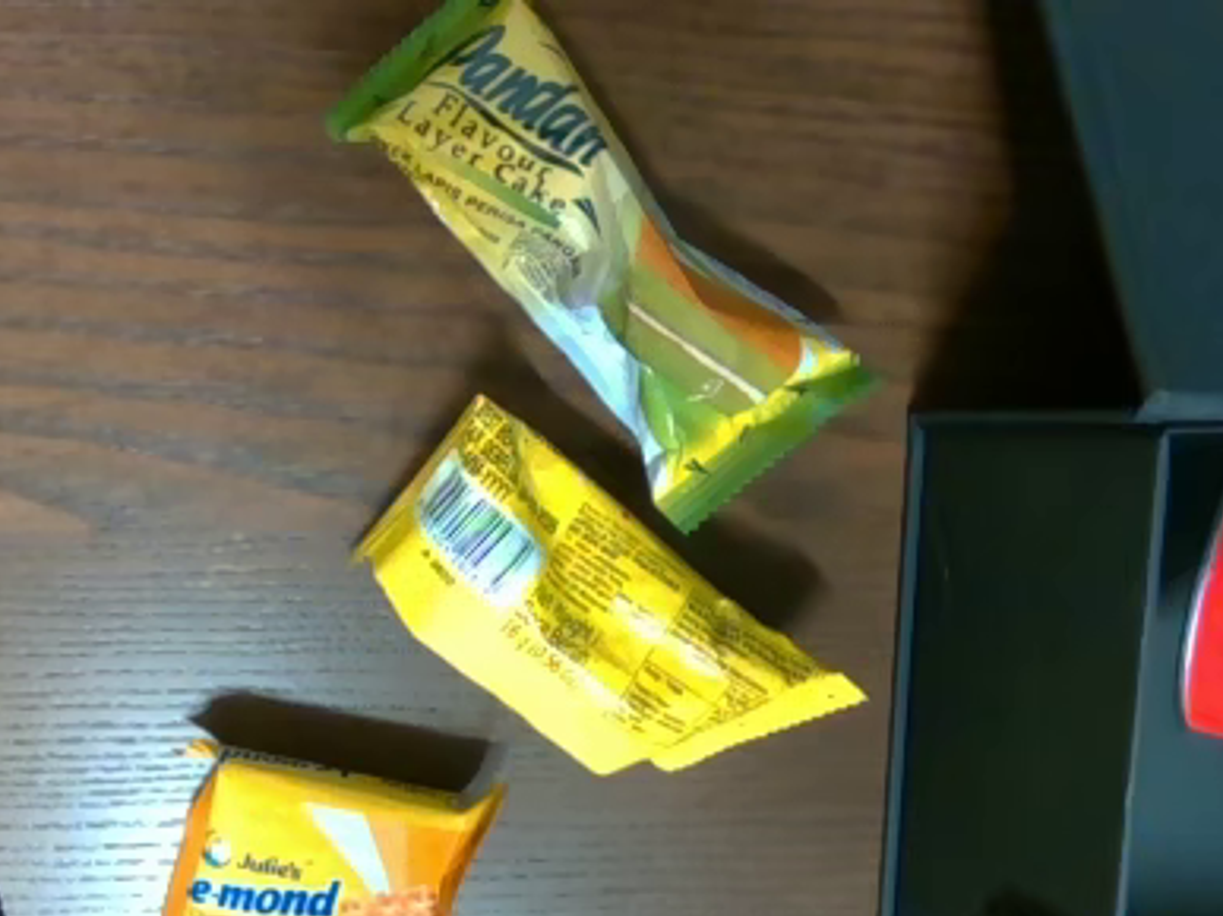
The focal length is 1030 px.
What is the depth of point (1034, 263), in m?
0.248
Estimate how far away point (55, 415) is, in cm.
23.3
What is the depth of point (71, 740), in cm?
24.7
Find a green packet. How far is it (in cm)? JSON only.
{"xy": [722, 377], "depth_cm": 21.3}
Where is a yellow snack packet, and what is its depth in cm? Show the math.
Position in the image: (538, 589)
Endpoints: (411, 484), (739, 742)
Size in the image = √((739 − 411)² + (742 − 484)²) = 417 px
True size ≈ 9.5 cm
Depth = focal length × true size / size in the image = 1030 × 9.5 / 417 = 23.5 cm
